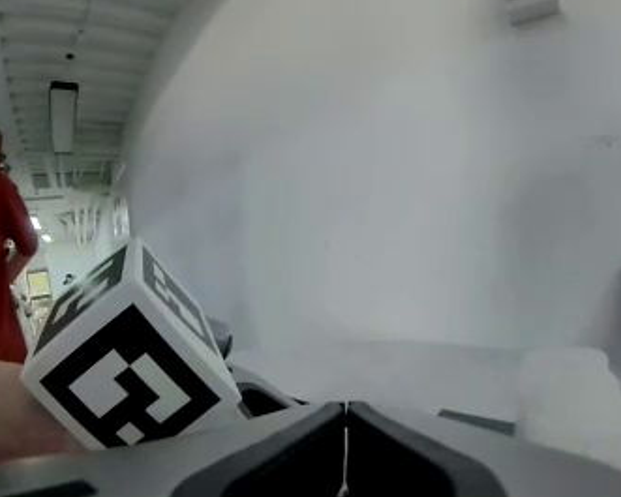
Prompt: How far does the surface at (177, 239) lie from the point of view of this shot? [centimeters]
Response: 147.8 cm

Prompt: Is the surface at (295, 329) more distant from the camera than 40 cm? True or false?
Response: True

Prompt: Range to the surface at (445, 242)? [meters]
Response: 0.464 m

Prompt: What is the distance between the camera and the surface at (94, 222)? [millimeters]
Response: 3882 mm

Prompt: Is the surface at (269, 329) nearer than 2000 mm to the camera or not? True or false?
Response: True

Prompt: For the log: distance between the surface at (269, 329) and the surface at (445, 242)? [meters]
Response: 0.631 m

